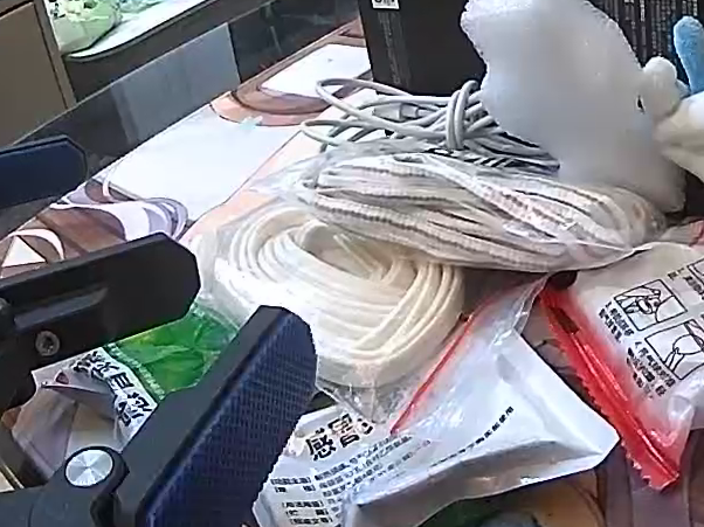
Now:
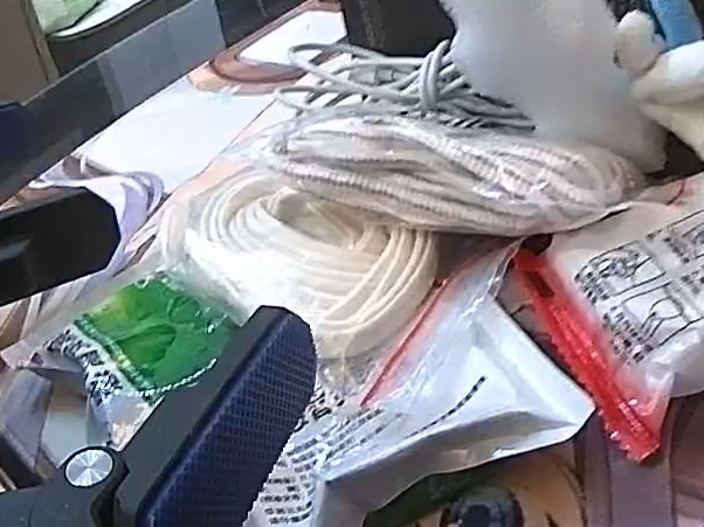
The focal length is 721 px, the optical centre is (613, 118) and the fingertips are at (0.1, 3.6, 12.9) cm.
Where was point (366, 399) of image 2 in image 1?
[395, 427]
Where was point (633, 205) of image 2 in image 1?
[656, 245]
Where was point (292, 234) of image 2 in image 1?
[321, 265]
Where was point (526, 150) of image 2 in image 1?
[554, 190]
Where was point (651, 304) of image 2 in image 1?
[674, 340]
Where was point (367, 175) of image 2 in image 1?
[397, 211]
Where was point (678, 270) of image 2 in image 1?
[699, 308]
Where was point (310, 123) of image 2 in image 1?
[340, 158]
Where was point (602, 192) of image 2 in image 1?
[627, 232]
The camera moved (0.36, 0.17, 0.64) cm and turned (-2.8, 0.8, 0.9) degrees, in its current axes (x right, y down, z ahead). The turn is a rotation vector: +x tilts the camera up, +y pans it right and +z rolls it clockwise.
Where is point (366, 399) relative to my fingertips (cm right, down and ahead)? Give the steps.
Match in image 1: (395, 427)
Lens distortion: too large to triangulate
Depth: about 13.4 cm
Right of the camera: about -5.1 cm
Down from the camera: about 5.8 cm
From the fingertips = (right, down, depth) - fingertips = (-5.1, 5.8, 13.4) - (0.1, 3.6, 12.9) = (-5.2, 2.2, 0.5) cm
Would closing now pinch that exact spot? no
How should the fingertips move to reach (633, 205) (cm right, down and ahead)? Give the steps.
Match in image 1: (656, 245)
Lens distortion: small
Without the rotation = (656, 245) rotated by (2.8, -0.8, -0.9) degrees = (647, 208)
Shift in x = 647 - 633 = 14 px
Pixels from centre = 647 - 613 = 34 px
Depth = (focal length * move right - pixels from centre * move ahead) / shift = (721 * 0.36 - 34 * 0.64) / 14 = (259.56 - 21.76) / 14 = 237.8 / 14 = 17.0 cm
Right of the camera = (x - centre x) * depth / focal length = (633 - 613) * 17.0 / 721 = 0.5 cm
Down from the camera = (y - centre y) * depth / focal length = (205 - 118) * 17.0 / 721 = 2.1 cm
From the fingertips = (right, down, depth) - fingertips = (0.5, 2.1, 17.0) - (0.1, 3.6, 12.9) = (0.4, -1.5, 4.1) cm
Would closing now pinch that exact spot? no
